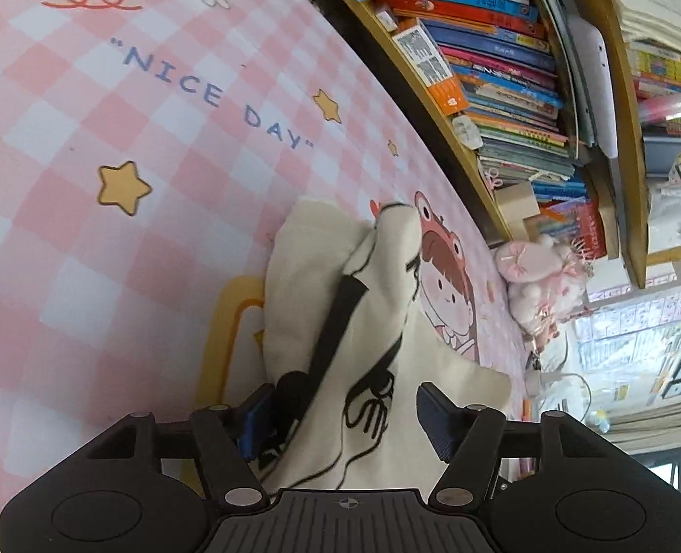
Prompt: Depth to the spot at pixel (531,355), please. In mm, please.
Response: It's 719 mm away.

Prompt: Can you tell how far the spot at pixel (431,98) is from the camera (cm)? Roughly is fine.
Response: 43 cm.

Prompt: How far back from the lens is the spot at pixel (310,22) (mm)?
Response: 301 mm from the camera.

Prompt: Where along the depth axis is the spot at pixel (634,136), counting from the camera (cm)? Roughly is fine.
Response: The spot at pixel (634,136) sits about 37 cm away.

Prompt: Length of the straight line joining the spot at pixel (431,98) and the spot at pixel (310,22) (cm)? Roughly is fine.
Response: My estimate is 20 cm.

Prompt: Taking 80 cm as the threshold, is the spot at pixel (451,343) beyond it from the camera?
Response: no

